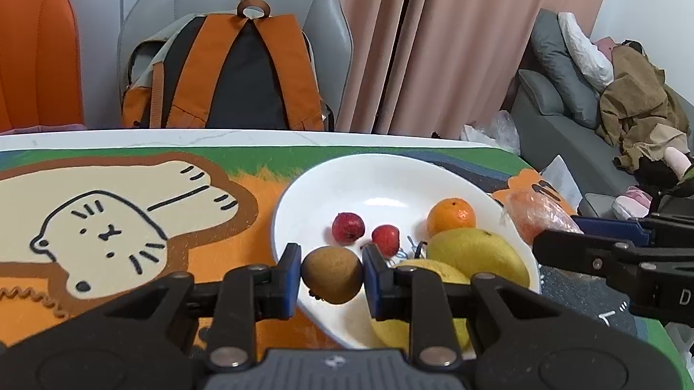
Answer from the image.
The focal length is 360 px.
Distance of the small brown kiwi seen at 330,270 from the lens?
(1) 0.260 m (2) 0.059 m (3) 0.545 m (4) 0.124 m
4
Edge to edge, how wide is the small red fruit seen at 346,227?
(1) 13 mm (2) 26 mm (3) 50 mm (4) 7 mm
2
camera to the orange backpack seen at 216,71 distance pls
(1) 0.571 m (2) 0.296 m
1
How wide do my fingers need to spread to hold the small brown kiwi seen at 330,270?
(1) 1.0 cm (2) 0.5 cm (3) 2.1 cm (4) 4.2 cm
3
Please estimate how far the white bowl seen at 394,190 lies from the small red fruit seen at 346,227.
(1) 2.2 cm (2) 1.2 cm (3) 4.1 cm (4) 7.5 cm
4
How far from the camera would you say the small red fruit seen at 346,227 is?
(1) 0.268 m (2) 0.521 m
1
